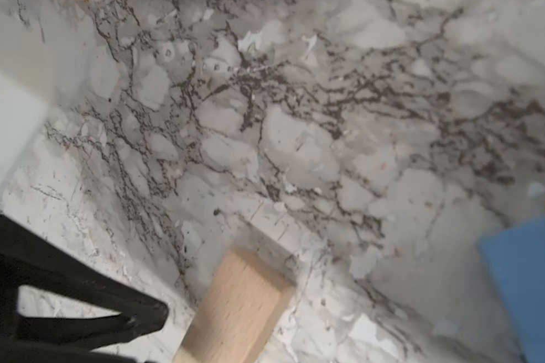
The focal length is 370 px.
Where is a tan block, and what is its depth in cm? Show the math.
Position in the image: (243, 304)
Edges: (197, 313), (262, 349)
Apparent size = √((262 − 197)² + (349 − 313)²) = 74 px
Physical size ≈ 3.0 cm
Depth = focal length × physical size ÷ apparent size = 370 × 3.0 ÷ 74 = 15.0 cm
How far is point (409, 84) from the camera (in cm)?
13.0
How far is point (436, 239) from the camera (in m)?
0.124
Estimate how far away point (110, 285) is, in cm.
14.1
